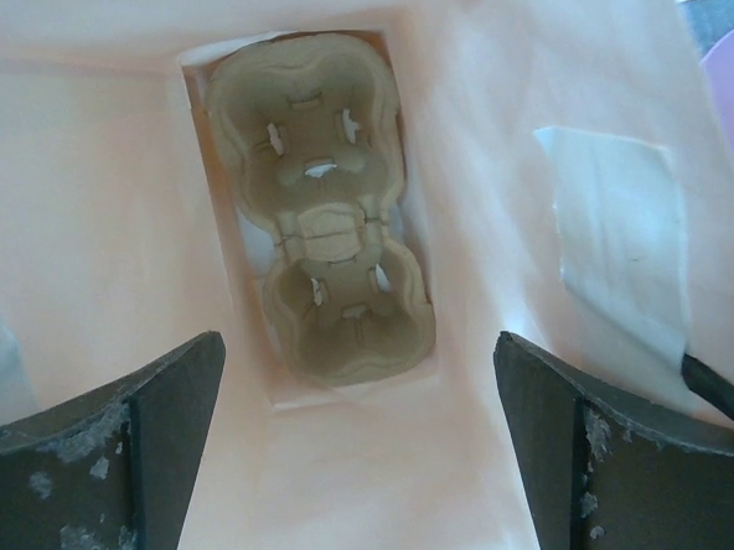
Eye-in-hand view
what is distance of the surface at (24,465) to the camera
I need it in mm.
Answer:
62
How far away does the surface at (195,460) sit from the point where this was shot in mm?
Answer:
124
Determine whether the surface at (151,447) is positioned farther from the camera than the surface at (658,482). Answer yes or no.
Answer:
Yes.
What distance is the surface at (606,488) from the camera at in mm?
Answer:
83
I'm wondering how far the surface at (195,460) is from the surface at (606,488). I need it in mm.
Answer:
96
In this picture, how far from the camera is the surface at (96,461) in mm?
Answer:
78
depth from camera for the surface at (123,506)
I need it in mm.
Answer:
87
